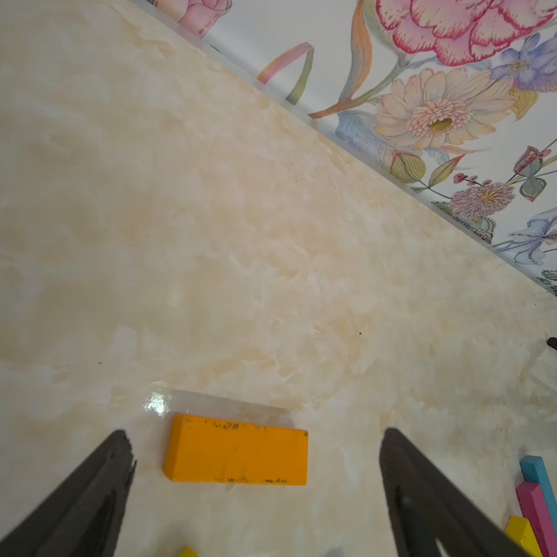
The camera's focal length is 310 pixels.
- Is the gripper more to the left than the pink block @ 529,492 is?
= yes
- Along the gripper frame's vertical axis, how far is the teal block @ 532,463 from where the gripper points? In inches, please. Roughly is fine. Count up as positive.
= -10
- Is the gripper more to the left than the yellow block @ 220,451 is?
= no
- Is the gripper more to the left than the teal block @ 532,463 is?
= yes
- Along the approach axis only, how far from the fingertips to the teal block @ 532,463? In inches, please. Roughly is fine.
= 7
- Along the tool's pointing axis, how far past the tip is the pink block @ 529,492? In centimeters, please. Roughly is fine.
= 14
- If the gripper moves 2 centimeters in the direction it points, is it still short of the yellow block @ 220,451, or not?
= yes
